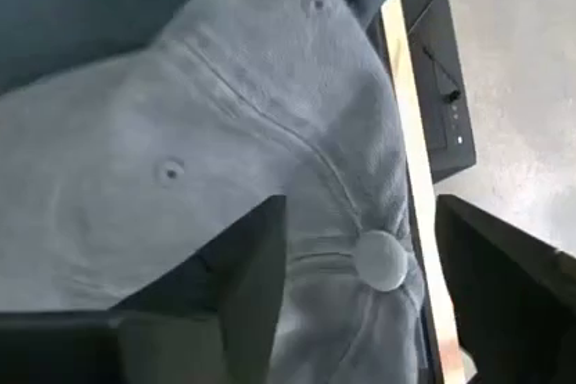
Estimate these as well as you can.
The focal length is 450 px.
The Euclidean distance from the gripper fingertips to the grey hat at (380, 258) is 2 cm.
